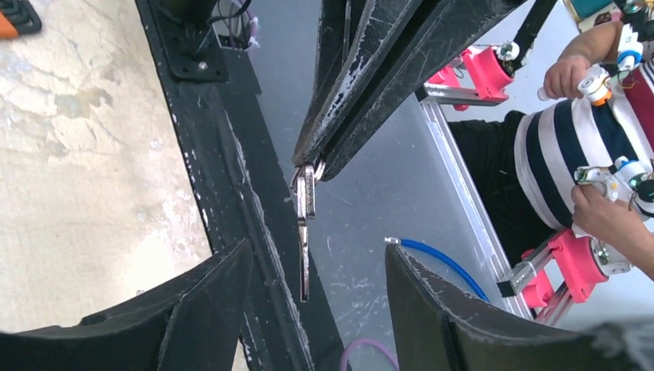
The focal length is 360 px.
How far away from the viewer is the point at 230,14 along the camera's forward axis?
18.99 inches

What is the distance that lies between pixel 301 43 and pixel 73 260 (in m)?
0.429

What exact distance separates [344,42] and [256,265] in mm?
297

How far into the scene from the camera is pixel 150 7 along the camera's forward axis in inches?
16.25

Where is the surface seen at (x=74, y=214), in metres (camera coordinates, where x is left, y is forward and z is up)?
(0.208, 0.298, -0.024)

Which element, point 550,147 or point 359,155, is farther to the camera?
point 550,147

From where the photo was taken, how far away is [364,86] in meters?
0.113

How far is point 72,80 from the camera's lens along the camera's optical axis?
33.7cm

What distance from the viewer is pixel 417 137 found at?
680 mm

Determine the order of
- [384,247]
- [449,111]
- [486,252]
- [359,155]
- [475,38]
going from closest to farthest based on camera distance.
[475,38]
[384,247]
[359,155]
[486,252]
[449,111]

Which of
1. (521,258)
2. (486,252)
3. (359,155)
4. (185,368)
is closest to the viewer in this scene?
(185,368)

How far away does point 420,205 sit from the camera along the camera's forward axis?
23.67 inches

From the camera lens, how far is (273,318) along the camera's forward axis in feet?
1.204

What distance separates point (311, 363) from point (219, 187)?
20.8 cm

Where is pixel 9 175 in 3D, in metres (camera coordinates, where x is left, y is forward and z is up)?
(0.245, 0.282, 0.007)

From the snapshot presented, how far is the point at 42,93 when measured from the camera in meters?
0.318

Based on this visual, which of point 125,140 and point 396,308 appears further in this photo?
point 125,140

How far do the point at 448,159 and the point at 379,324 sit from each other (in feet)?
1.328

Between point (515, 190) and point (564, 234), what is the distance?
0.151 m

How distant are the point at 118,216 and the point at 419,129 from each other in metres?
0.542

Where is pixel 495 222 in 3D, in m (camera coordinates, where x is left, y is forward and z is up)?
(-0.472, 0.988, -0.104)

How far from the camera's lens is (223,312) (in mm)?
104

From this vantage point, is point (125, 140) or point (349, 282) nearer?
point (125, 140)
